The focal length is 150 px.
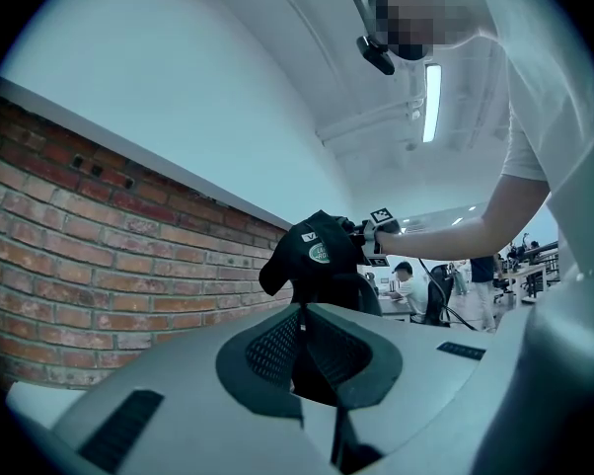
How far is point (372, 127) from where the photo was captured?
4.555 ft

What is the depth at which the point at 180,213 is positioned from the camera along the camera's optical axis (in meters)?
0.45

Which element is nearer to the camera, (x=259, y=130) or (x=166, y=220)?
(x=166, y=220)

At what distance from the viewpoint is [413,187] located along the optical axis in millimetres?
2362

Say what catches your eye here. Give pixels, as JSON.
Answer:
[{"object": "raised jacket", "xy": [314, 258]}]

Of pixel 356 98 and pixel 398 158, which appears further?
pixel 398 158

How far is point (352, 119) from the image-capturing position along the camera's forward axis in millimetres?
1288

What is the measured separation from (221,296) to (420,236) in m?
0.70

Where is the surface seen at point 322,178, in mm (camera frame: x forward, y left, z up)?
(1450, -257, 608)

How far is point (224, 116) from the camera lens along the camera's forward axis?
483mm

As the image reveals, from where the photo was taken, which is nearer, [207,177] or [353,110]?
[207,177]

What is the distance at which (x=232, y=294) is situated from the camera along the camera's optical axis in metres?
0.60

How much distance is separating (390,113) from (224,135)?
5.584ft

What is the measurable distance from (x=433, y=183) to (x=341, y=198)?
204.3 centimetres

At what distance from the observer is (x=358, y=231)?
0.42m

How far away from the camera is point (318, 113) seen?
5.013 ft

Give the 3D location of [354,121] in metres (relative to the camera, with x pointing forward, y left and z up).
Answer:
(1.313, -0.628, 1.263)

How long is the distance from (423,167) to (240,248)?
354.7cm
